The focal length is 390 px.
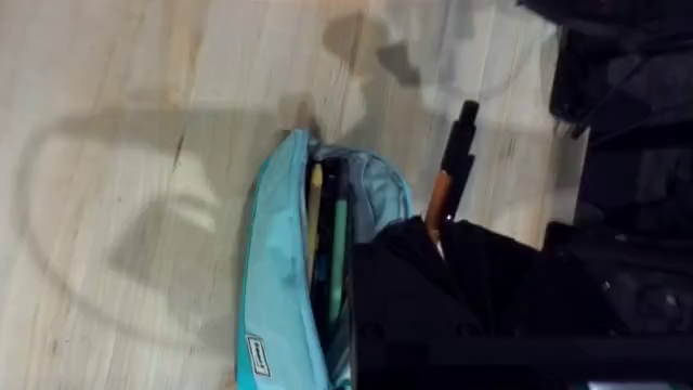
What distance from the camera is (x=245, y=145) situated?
346mm

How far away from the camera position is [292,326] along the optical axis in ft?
0.900

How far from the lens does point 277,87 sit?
0.355 m

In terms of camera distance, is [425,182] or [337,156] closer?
[337,156]

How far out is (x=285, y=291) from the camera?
273 mm

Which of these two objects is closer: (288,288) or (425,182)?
(288,288)

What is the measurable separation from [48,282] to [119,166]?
10.1 centimetres

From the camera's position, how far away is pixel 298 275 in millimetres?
271

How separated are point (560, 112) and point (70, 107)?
48.7 centimetres

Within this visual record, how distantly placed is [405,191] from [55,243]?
0.271 meters

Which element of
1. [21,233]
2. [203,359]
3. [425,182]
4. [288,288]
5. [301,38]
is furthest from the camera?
[425,182]

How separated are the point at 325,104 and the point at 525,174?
0.248 metres

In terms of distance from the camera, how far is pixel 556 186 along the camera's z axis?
1.535 feet

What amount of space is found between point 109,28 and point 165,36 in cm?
4.0

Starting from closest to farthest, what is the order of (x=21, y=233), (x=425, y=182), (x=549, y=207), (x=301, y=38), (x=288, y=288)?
(x=288, y=288) → (x=21, y=233) → (x=301, y=38) → (x=425, y=182) → (x=549, y=207)

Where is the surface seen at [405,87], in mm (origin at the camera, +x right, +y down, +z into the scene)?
(63, -113, 398)

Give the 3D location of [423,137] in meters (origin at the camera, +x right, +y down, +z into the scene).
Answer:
(0.083, -0.064, 0.407)

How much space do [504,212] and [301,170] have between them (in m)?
0.270

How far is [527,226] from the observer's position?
17.90 inches

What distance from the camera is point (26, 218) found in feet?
0.962

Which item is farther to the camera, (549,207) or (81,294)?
(549,207)

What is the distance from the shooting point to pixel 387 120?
0.392 metres

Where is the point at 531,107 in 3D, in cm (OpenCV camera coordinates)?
(21.6, -10.5, 45.3)
